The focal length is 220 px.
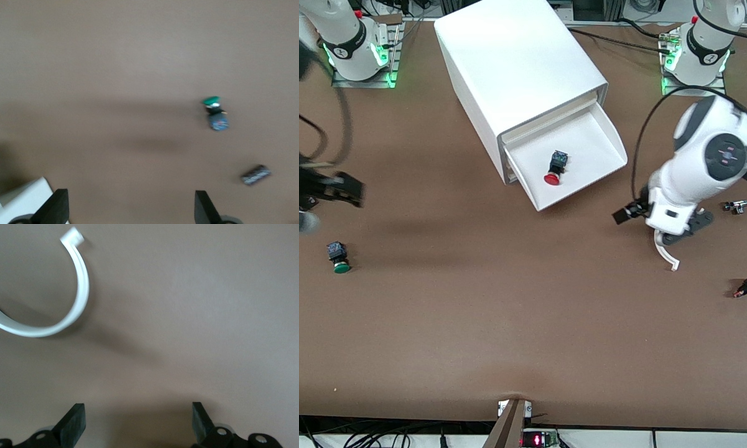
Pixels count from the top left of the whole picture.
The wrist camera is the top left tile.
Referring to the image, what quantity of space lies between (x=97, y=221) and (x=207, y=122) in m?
0.41

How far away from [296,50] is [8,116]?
73.5 centimetres

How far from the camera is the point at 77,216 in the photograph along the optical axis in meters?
0.60

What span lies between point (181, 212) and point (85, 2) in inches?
23.09

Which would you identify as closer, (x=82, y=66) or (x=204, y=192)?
(x=204, y=192)

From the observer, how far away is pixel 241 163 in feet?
1.78

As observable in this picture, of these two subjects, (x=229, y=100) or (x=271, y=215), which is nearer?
(x=229, y=100)

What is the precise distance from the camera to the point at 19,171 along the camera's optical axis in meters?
0.59

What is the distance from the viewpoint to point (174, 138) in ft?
1.79

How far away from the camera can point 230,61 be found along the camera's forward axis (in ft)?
1.67

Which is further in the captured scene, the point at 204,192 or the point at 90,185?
the point at 90,185

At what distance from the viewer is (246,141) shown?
53.5 centimetres

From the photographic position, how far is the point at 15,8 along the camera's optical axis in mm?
521

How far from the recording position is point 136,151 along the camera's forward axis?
0.56 meters

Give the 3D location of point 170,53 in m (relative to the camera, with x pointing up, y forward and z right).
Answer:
(0.138, 0.515, 0.049)

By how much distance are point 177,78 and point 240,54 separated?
15.6 centimetres

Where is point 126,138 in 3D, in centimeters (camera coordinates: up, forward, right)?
(-6.7, 55.3, -5.9)
